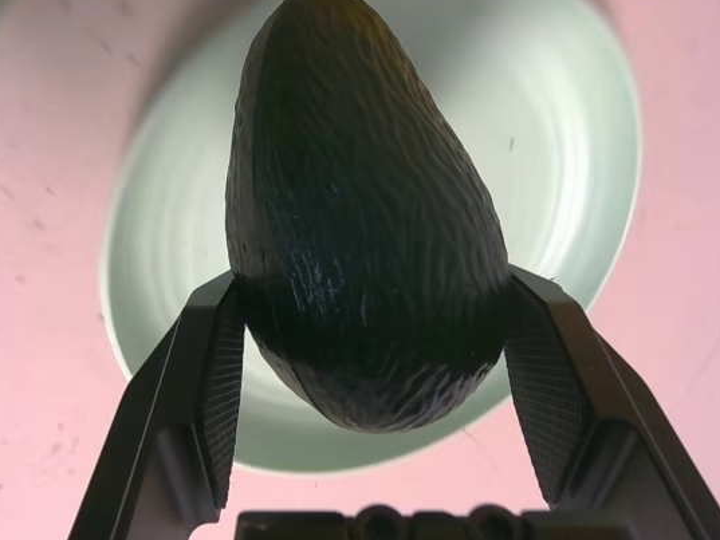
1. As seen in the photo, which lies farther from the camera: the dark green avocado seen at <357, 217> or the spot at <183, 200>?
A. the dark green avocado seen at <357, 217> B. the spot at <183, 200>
B
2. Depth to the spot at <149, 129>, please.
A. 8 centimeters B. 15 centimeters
B
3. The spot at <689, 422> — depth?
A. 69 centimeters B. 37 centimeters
B
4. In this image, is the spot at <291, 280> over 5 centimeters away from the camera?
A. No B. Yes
B
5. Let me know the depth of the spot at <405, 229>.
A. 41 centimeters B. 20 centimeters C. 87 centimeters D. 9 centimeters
D
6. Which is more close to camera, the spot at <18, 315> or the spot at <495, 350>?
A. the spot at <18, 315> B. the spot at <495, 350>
B
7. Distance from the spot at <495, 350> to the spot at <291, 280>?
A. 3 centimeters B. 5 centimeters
B
